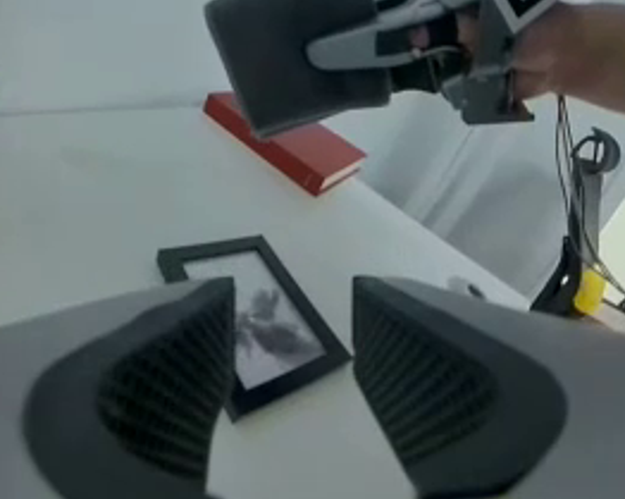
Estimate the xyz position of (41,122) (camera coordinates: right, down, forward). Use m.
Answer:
(-0.327, -0.127, 0.350)

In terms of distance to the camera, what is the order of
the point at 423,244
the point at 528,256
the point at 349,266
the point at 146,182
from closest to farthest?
the point at 146,182
the point at 349,266
the point at 423,244
the point at 528,256

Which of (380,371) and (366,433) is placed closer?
(380,371)

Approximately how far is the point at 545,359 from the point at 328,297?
12.38 inches

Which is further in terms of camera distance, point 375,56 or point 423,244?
point 423,244

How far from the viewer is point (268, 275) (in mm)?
353

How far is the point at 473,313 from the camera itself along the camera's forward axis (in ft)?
0.28

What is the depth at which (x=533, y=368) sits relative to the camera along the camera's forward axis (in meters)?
0.06

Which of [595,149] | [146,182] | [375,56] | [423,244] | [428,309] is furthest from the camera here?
[595,149]

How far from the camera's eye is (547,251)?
1.70 metres

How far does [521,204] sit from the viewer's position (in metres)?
1.62

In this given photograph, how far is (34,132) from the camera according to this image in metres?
0.33

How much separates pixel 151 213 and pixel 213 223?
0.215 feet

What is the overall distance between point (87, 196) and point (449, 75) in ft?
1.13

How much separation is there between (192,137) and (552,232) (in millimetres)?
1779

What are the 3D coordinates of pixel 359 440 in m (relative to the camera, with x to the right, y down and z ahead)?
(0.035, 0.145, 0.280)

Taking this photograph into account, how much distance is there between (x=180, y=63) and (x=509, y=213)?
5.472 ft

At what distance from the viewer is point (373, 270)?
440 millimetres

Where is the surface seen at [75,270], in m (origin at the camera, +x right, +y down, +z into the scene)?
(-0.185, 0.028, 0.265)

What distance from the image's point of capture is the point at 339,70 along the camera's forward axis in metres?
0.24

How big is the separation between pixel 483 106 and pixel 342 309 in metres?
0.23

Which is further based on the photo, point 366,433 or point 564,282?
point 564,282

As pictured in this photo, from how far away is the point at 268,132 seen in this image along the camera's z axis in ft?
0.90
